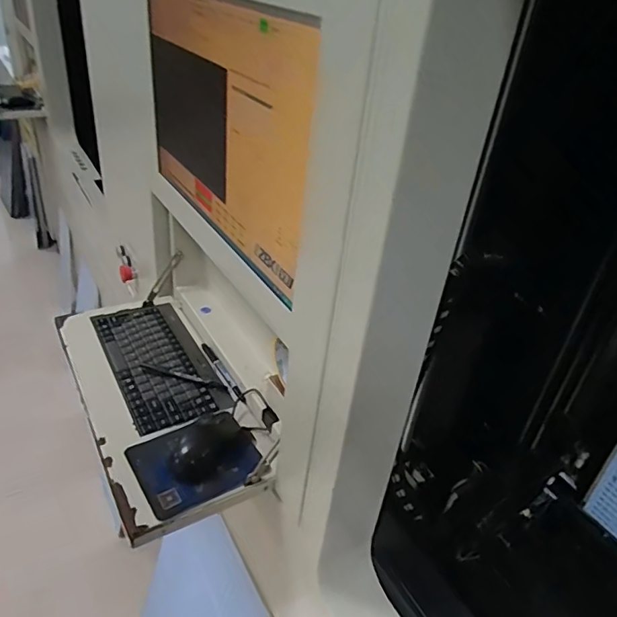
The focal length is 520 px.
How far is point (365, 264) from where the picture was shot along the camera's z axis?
0.380 metres

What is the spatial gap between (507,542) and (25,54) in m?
1.962

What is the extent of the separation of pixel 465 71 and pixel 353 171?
0.095m

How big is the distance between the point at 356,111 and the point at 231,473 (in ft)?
1.518

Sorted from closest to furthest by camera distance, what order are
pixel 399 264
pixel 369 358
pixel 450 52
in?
pixel 450 52 < pixel 399 264 < pixel 369 358

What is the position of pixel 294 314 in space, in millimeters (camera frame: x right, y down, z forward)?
(-14, 6, 509)

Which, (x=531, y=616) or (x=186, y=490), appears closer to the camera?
(x=186, y=490)

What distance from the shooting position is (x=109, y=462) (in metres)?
0.635

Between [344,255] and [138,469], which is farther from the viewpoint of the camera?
[138,469]

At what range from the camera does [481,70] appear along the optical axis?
323 mm

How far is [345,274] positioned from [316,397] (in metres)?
0.148

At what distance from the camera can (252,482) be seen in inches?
24.89

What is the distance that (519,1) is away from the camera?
308mm

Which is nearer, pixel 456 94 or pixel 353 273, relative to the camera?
pixel 456 94

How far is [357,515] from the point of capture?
0.588 meters

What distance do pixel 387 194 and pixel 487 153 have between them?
0.312 m

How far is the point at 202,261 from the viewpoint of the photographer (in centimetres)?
91.3

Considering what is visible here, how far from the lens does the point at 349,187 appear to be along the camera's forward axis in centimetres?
37.7

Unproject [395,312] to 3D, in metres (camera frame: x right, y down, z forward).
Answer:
(0.084, 0.004, 0.499)

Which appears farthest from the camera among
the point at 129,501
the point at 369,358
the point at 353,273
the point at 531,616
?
the point at 531,616

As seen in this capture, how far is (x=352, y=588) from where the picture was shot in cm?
61.2

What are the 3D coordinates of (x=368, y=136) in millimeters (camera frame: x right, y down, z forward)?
(41, -116, 350)

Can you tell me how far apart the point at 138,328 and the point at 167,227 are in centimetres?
17.8
